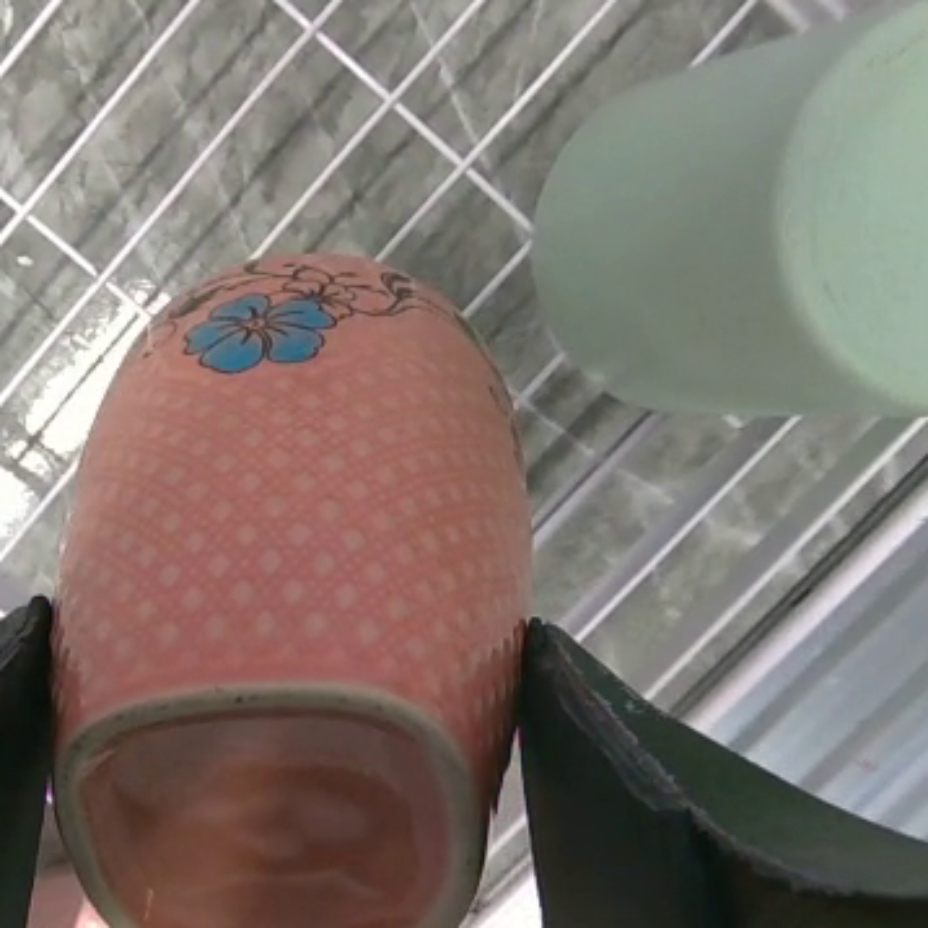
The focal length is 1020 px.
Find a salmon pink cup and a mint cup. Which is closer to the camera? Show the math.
Salmon pink cup: pixel (294, 571), depth ≈ 11.4 cm
Mint cup: pixel (861, 203), depth ≈ 14.3 cm
Comparison: 11.4 < 14.3
Answer: salmon pink cup
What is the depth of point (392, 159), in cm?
30.8
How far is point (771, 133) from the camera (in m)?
0.15
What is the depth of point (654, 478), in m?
0.33
